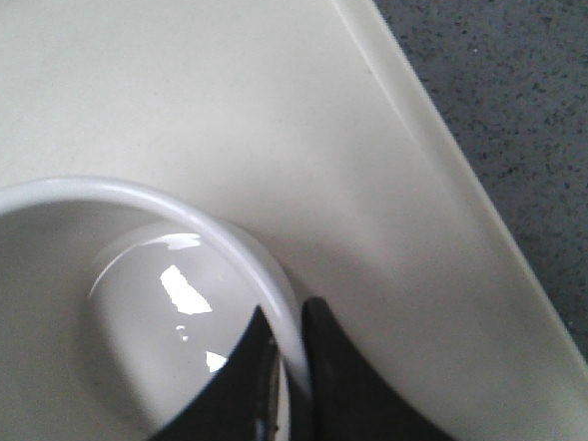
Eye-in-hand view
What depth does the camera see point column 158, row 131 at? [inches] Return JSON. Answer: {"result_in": 7.3}
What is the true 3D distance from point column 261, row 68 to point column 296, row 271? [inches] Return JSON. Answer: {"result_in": 3.1}
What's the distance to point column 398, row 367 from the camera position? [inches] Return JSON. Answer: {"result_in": 7.5}
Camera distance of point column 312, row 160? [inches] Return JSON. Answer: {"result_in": 7.5}
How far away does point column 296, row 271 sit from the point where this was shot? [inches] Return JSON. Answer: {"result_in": 7.5}
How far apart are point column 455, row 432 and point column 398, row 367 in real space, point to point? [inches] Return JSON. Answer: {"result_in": 1.3}
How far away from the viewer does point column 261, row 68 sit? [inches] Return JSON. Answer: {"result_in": 7.4}
